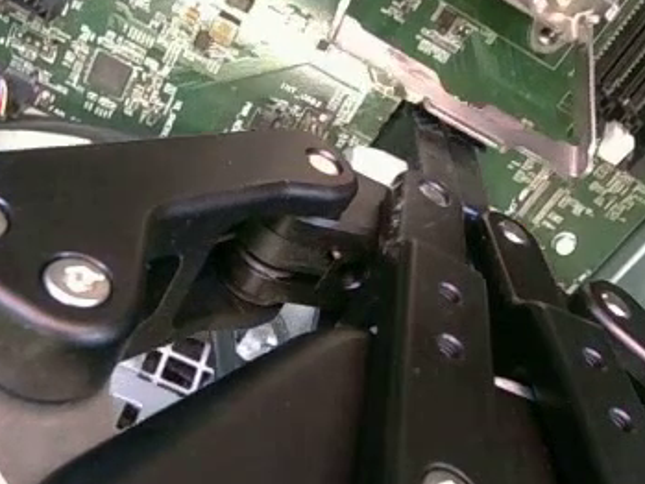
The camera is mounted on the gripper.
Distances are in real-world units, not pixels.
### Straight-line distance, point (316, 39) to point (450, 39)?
about 3.7cm

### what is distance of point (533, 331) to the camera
about 9.8cm

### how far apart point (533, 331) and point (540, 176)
about 13.0cm

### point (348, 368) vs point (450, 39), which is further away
point (450, 39)

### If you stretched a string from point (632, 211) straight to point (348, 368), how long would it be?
about 17.0cm

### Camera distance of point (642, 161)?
about 19.3cm

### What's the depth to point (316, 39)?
about 20.1cm

